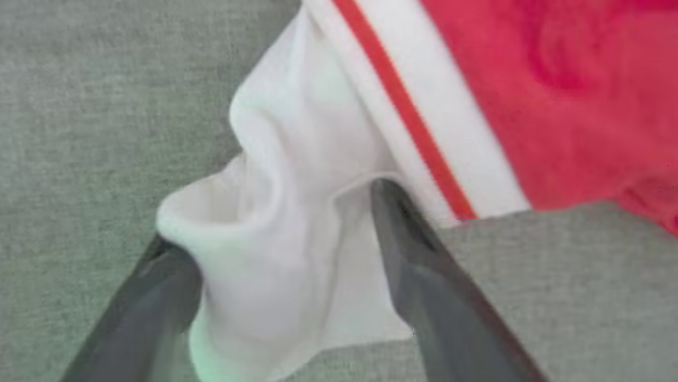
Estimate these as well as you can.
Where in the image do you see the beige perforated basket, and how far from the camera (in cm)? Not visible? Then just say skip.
skip
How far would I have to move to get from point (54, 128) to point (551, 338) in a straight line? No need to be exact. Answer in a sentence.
Measured in 3D, the distance from point (54, 128) to point (551, 338) is 15 centimetres.
